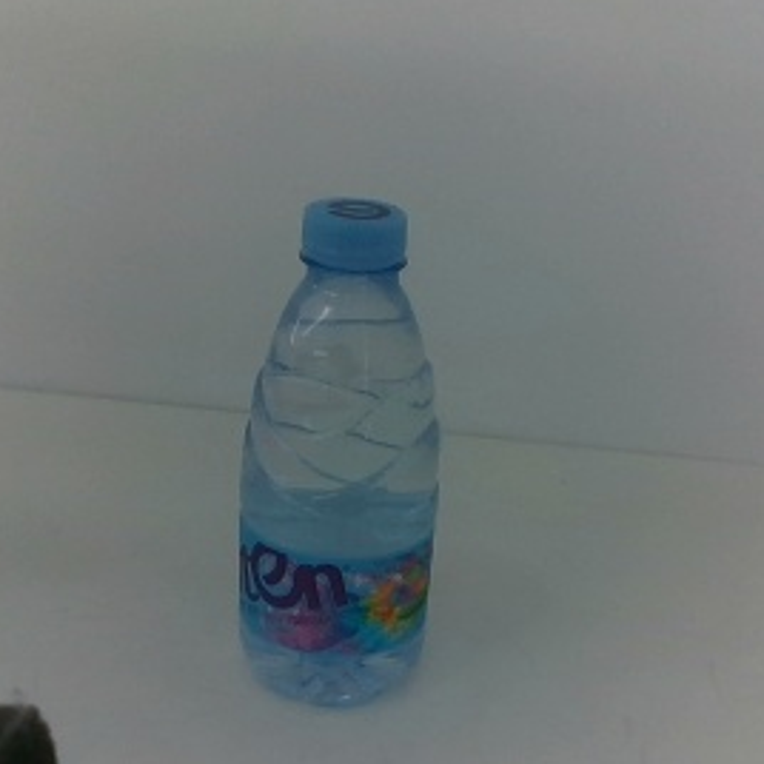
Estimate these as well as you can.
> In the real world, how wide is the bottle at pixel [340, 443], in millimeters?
63mm
